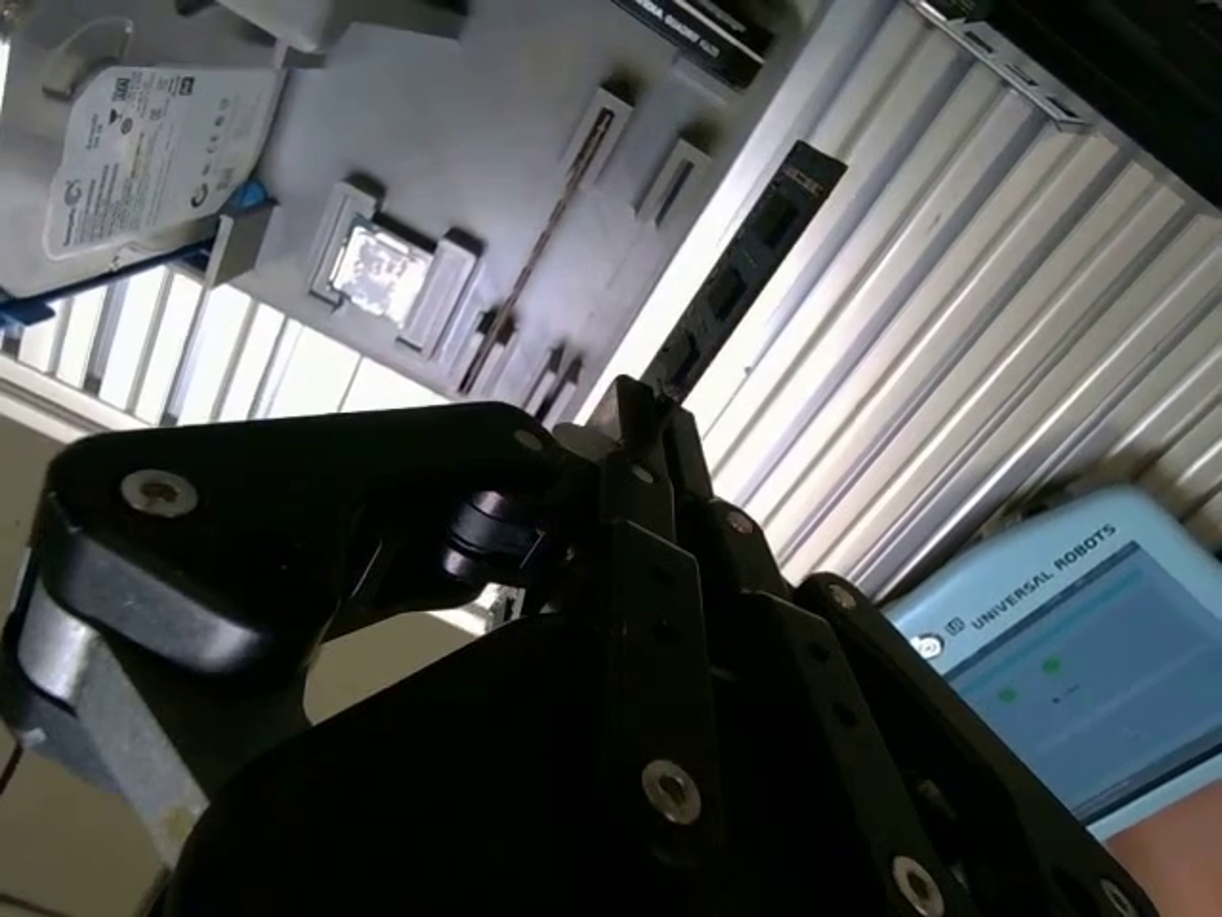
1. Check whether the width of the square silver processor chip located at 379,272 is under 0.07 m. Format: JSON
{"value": true}
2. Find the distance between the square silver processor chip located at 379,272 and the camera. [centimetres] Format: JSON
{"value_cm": 32.6}
